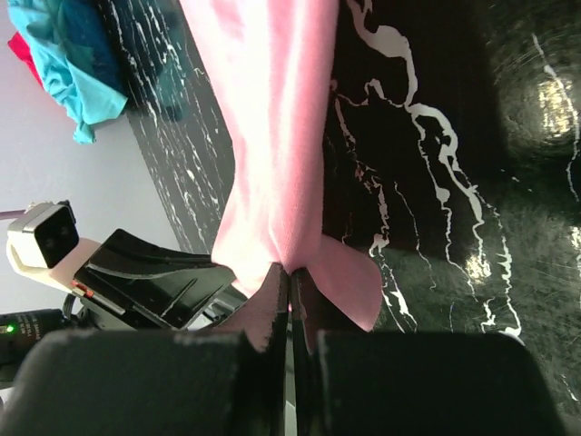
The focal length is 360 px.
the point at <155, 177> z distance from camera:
28.4 inches
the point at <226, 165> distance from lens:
14.5 inches
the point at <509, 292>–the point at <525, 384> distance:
5.4 inches
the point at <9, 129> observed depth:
27.6 inches
